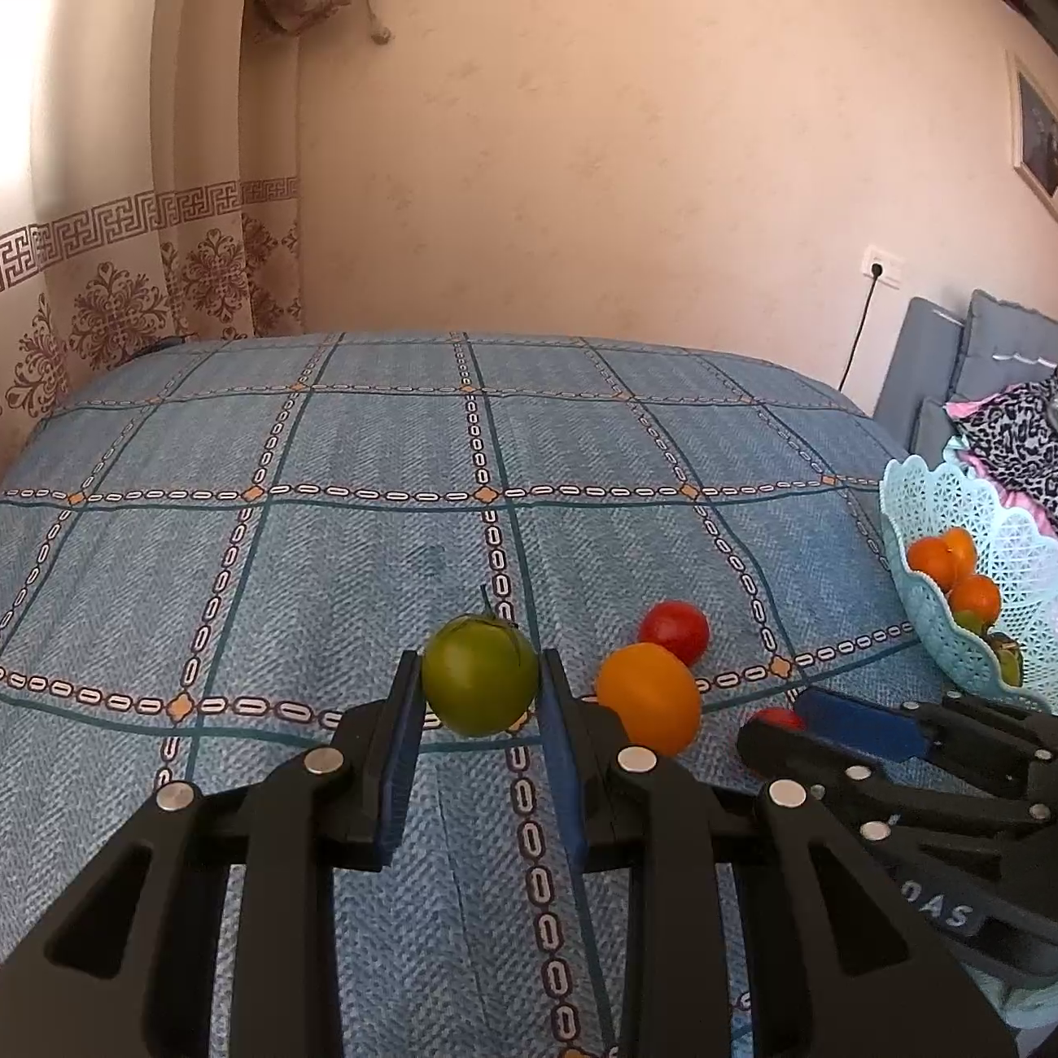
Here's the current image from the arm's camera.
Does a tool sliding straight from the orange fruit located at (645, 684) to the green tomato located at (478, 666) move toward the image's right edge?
No
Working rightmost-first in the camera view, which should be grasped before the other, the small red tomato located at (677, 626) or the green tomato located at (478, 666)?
The small red tomato
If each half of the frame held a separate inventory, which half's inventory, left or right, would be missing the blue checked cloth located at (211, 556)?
Right
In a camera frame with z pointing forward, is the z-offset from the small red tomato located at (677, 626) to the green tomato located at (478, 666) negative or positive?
Negative
